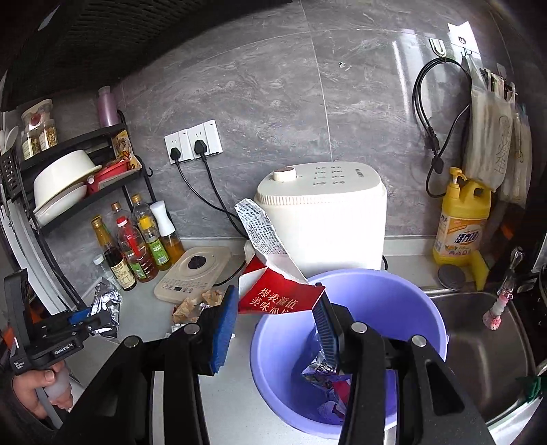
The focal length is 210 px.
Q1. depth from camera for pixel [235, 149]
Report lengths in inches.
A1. ~19 in.

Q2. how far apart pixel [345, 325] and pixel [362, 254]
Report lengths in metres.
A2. ~0.21 m.

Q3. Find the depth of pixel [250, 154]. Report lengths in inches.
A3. ~18 in.

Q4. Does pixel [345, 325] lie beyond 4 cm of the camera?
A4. Yes.

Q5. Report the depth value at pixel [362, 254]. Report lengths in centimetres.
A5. ~27 cm.

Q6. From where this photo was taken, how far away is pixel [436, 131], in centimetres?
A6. ~31 cm.

